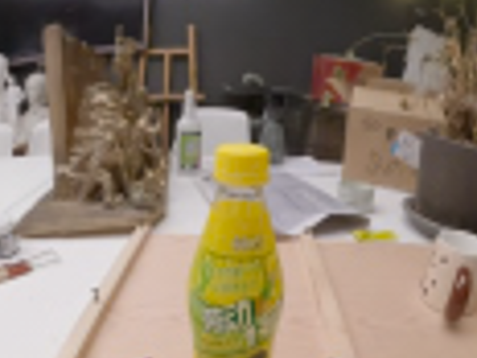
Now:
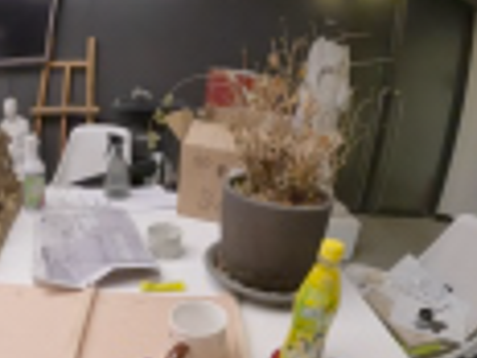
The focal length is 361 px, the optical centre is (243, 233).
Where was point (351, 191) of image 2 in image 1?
hidden
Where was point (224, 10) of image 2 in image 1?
[320, 0]
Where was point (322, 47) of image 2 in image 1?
[421, 35]
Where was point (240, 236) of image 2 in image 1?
[450, 181]
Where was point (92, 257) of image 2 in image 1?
[285, 209]
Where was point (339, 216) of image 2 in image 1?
hidden
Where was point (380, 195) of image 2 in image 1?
hidden
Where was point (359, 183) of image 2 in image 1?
hidden
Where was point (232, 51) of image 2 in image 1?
[331, 40]
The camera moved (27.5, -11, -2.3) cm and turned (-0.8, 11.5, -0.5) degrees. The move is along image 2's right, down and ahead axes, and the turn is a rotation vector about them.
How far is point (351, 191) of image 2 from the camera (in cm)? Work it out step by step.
Match in image 1: hidden, so can't triangulate
Estimated depth ~ 348.3 cm
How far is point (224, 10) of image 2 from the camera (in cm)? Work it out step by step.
Match in image 1: (320, 0)
Lens distortion: too large to triangulate
Estimated depth ~ 230.1 cm
